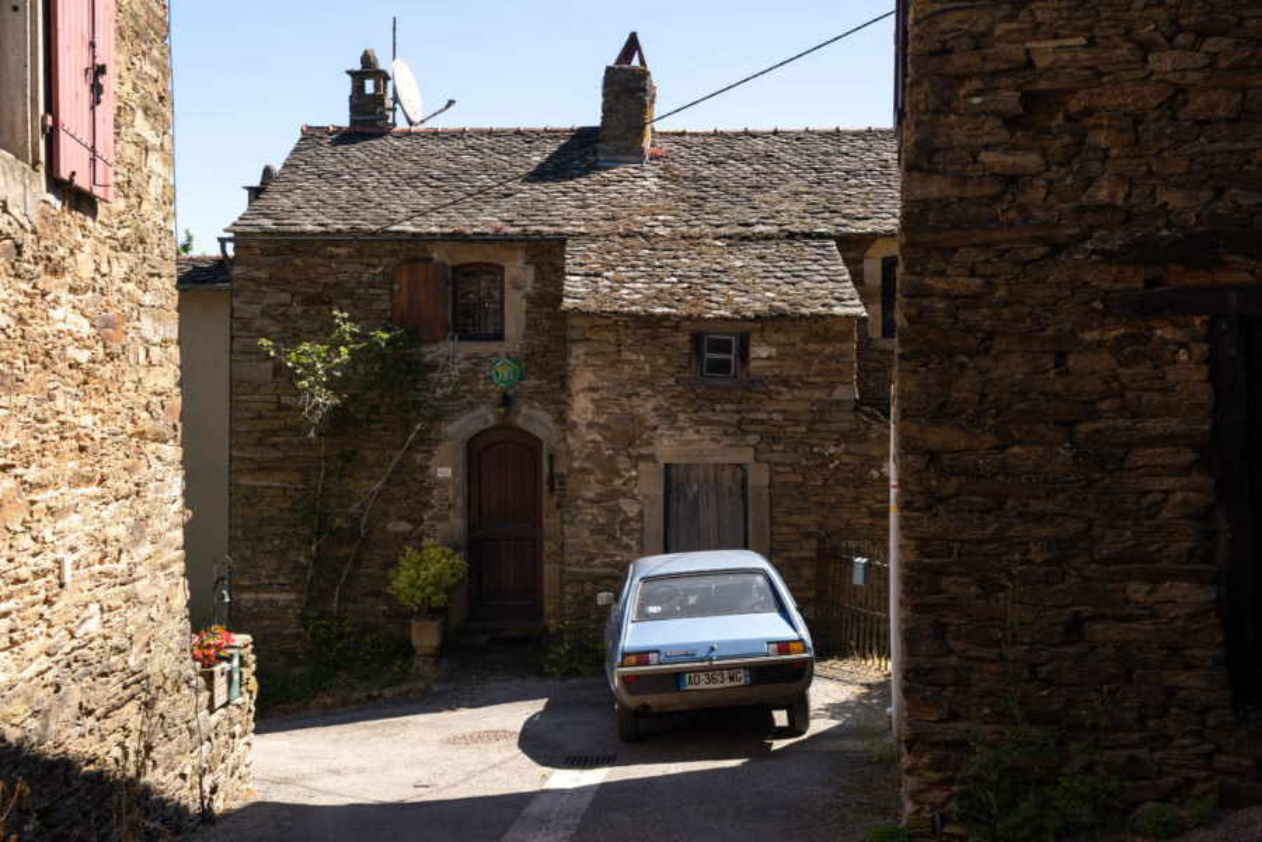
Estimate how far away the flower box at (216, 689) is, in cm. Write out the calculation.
Opposite edges: (214, 665), (214, 710)
Physical size ≈ 32.8 cm
Apparent size = 710 − 665 = 45 px
Focal length ≈ 1110 px
Distance from the camera = focal length × physical size ÷ apparent size = 1110 × 32.8 ÷ 45 = 809.1 cm
